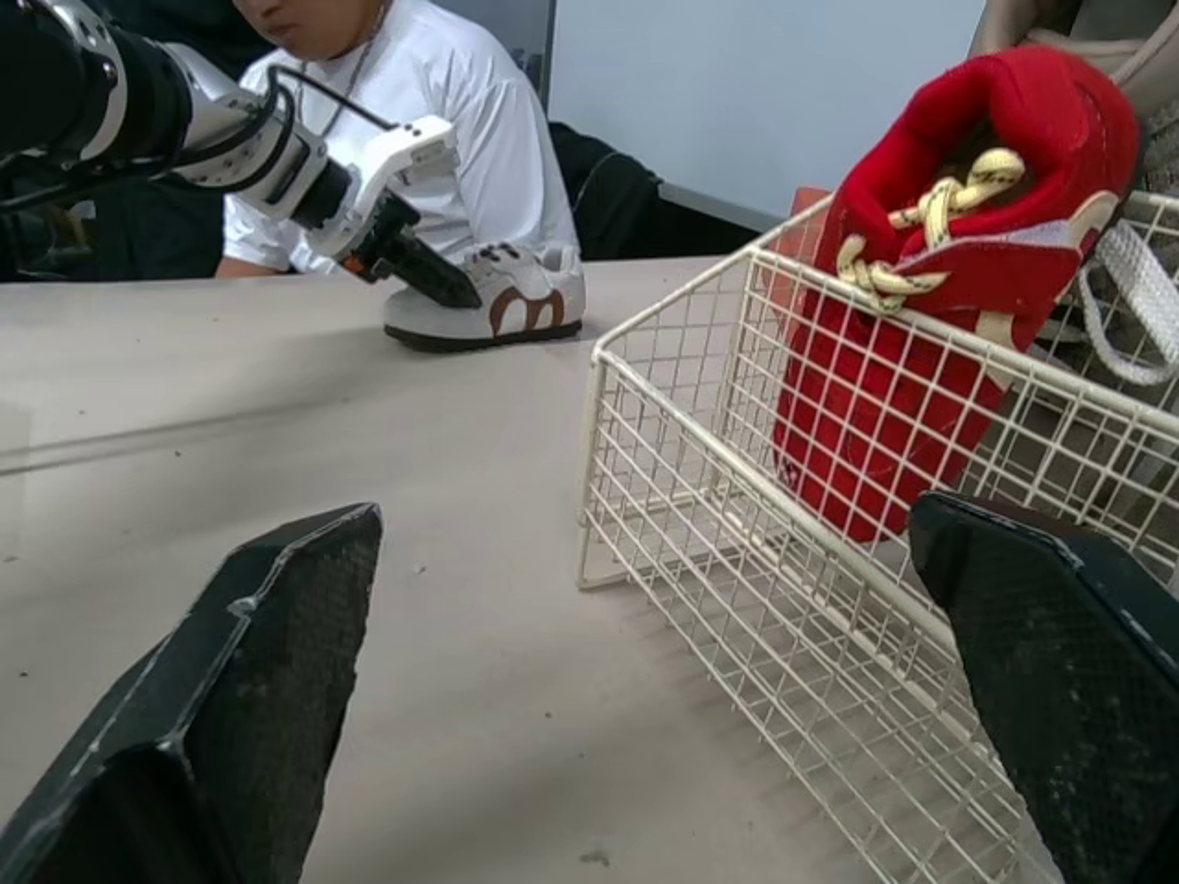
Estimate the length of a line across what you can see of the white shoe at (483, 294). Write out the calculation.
Physical span ≈ 7.0 cm
Edges: (478, 250), (490, 347)
Apparent span = sqrt((490 - 478)^2 + (347 - 250)^2) = 98 px
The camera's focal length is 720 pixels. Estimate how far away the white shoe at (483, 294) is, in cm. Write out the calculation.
Depth = focal length * physical span / apparent span = 720 * 7.0 / 98 = 51.4 cm
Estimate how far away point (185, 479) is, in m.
0.336
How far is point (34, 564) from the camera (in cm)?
27.7
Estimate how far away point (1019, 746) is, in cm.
7.7
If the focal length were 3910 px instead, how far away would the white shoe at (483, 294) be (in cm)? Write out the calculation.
Depth = focal length * physical span / apparent span = 3910 * 7.0 / 98 = 279.3 cm
